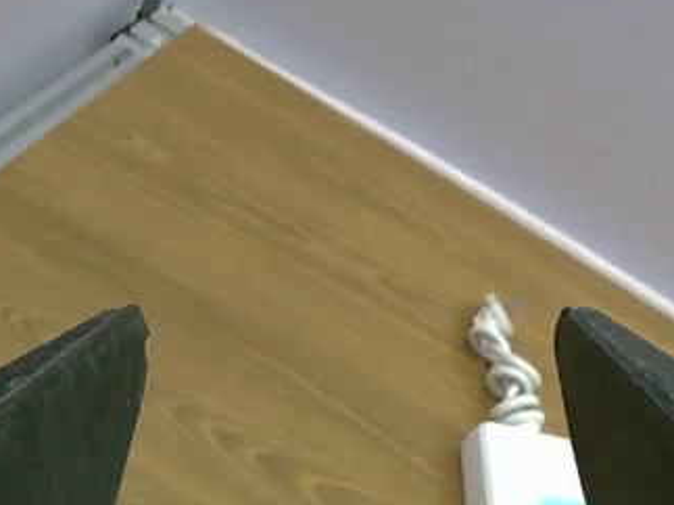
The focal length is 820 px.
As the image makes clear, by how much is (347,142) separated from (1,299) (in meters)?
0.30

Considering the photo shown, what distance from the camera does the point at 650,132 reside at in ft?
1.99

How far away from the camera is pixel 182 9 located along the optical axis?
0.69 m

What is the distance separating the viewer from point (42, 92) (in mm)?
581

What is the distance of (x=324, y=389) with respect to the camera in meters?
0.48

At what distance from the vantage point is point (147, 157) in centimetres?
55.2

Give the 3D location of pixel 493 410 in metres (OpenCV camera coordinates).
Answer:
(0.097, 0.097, 0.499)

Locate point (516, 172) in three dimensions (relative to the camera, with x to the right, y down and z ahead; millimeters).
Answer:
(149, -67, 670)

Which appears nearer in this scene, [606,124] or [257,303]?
[257,303]

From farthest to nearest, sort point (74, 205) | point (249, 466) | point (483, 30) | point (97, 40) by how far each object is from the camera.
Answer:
point (97, 40) > point (483, 30) > point (74, 205) > point (249, 466)

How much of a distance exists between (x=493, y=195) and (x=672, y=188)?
0.14 m

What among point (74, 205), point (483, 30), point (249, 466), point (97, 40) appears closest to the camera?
point (249, 466)

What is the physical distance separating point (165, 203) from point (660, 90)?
36.3 centimetres

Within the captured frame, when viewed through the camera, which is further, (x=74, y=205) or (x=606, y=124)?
(x=606, y=124)

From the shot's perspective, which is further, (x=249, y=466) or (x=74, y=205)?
(x=74, y=205)

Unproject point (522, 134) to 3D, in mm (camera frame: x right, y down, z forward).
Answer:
(150, -95, 647)

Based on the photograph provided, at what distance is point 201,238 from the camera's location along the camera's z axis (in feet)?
1.72

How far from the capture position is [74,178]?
20.35 inches

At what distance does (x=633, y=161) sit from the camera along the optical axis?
0.63m

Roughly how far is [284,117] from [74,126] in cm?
16.4

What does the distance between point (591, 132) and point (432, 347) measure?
22.3cm

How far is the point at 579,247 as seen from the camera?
0.68 metres

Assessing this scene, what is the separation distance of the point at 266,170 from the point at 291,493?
0.24 m
